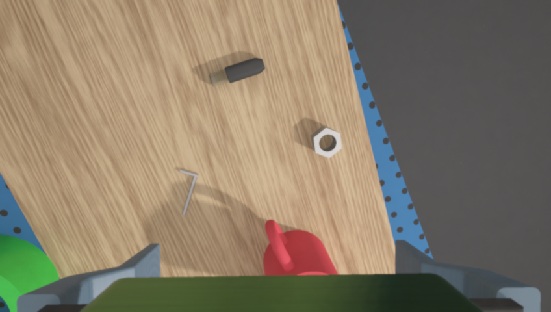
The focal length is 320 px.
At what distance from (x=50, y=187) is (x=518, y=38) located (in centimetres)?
128.2

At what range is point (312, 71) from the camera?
0.998 ft

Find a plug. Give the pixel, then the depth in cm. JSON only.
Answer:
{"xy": [238, 71], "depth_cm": 28.6}

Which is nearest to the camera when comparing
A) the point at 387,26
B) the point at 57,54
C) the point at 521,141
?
the point at 57,54

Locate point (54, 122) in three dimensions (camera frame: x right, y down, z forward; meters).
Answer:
(-0.198, -0.030, 0.290)

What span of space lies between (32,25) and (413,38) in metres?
0.99

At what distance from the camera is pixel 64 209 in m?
0.31

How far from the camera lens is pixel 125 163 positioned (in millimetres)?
306

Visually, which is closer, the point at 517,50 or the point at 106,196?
the point at 106,196

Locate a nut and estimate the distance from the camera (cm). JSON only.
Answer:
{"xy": [332, 147], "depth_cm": 31.5}

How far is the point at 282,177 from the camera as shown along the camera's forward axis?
0.33m

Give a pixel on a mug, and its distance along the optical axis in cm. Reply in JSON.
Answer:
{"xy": [299, 251], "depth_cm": 29.9}

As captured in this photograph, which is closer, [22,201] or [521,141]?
[22,201]

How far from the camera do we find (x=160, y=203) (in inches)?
12.53

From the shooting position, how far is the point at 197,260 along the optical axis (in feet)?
1.10

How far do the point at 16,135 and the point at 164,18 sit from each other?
16.9cm

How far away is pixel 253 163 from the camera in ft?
1.05

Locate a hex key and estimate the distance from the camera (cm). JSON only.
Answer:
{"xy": [190, 189], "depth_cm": 31.4}

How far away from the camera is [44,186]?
30.3cm

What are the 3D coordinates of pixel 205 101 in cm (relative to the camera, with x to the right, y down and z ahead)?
(-6.5, -5.0, 30.0)

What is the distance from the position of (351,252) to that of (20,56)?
364 mm
